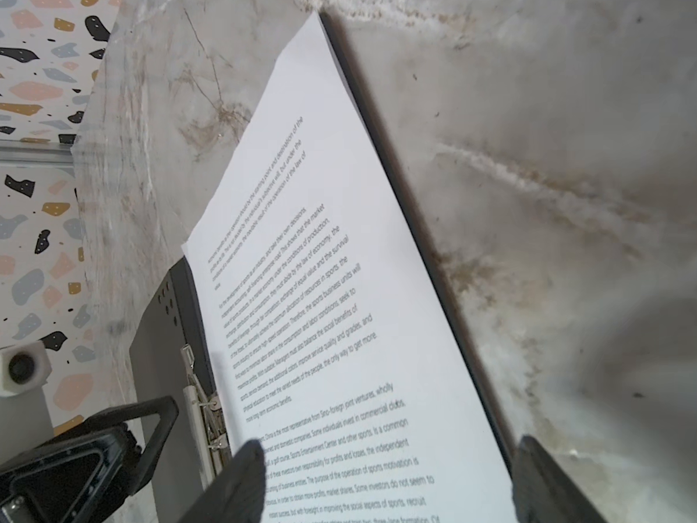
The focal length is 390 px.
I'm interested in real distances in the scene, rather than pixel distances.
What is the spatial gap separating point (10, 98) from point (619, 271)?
82.0 cm

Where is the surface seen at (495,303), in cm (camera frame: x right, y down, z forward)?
(4.6, 1.2, 11.8)

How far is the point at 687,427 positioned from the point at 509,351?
44 millimetres

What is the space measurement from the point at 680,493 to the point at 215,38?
300 mm

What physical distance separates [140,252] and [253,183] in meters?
0.277

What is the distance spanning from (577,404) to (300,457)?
0.153m

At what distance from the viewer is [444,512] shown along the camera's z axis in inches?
5.54

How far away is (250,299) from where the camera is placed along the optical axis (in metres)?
0.245

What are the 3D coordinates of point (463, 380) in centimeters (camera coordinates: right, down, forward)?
(3.9, 3.7, 12.9)

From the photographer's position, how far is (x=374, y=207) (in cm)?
15.4

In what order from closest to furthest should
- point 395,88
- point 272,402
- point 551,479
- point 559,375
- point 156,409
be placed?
1. point 551,479
2. point 559,375
3. point 395,88
4. point 272,402
5. point 156,409

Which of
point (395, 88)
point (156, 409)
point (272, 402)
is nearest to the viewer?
point (395, 88)

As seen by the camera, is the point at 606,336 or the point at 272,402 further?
the point at 272,402

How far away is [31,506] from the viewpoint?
0.271 metres

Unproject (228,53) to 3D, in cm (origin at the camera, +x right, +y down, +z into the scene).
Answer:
(-7.3, -12.1, 24.4)

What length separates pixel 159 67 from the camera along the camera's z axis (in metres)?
0.351

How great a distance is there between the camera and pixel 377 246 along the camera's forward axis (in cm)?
15.4

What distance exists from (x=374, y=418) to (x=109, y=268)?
1.776 ft

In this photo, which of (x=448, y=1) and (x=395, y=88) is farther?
(x=395, y=88)

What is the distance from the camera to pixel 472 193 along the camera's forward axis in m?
0.120

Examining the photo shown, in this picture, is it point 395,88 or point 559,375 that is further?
point 395,88

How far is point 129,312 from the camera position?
51.2cm

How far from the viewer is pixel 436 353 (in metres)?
0.137
